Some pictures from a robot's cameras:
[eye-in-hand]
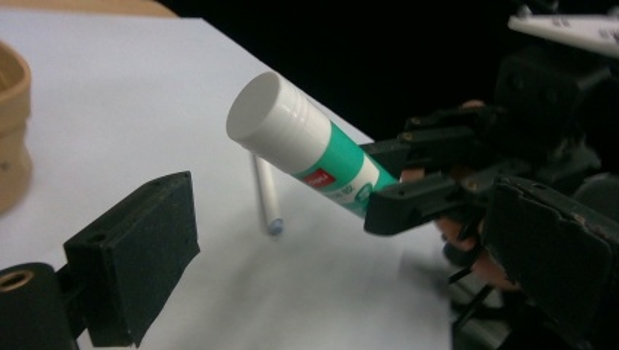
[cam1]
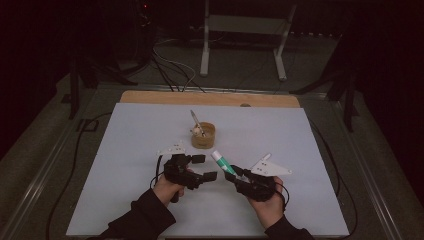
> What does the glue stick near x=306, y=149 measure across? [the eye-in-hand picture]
Approx. 2.3 centimeters
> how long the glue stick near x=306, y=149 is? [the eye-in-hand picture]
Approx. 6.4 centimeters
